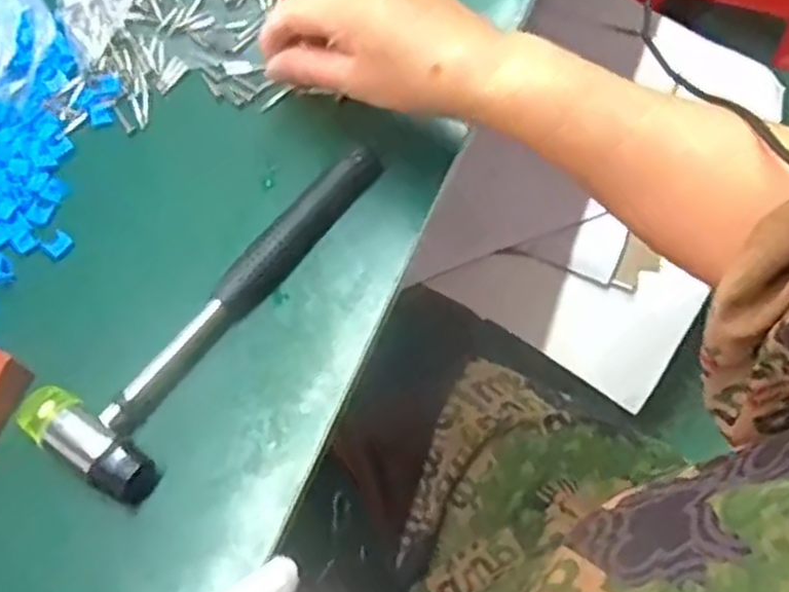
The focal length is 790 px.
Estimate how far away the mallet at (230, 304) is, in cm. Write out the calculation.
Edge pixels: (69, 465), (376, 158)
True span ≈ 24.6 cm
Apparent span = √((376 - 69)² + (465 - 158)²) = 434 px
Distance = focal length × true span / apparent span = 790 × 24.6 / 434 = 44.8 cm
